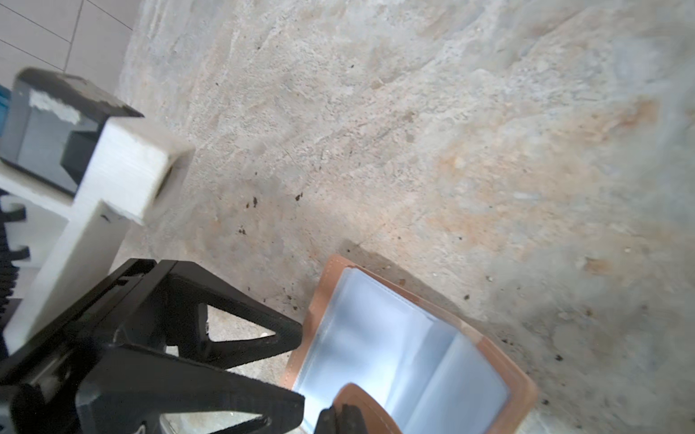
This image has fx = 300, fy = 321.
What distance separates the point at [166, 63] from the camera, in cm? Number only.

38.4

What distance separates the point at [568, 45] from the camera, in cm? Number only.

15.9

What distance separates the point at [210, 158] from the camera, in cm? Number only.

30.1

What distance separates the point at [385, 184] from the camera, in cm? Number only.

19.5

